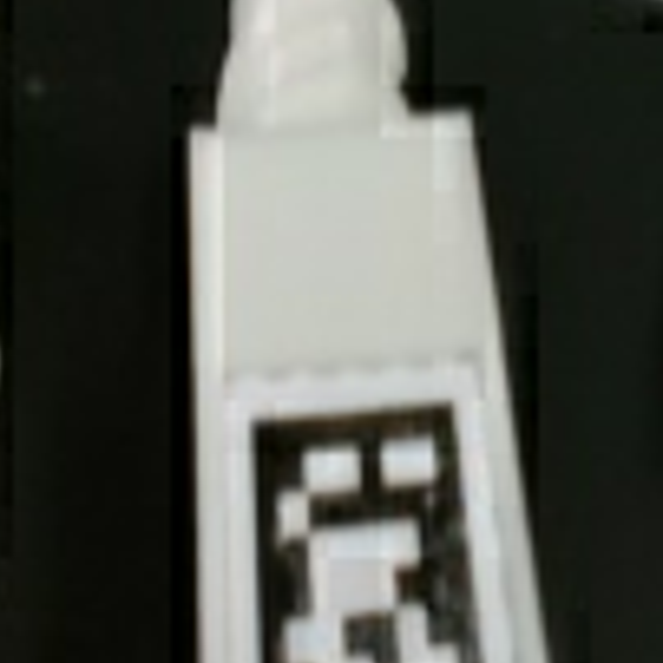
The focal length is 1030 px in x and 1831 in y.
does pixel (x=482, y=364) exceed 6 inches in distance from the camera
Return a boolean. false
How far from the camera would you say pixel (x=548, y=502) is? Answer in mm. 129 millimetres.
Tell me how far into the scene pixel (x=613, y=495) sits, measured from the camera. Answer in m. It's about 0.130 metres away.
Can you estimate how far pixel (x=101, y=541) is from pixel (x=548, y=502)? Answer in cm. Roughly 5.5 centimetres.
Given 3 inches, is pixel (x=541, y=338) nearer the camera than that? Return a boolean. false
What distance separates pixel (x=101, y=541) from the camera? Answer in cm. Looks like 12.5 centimetres.
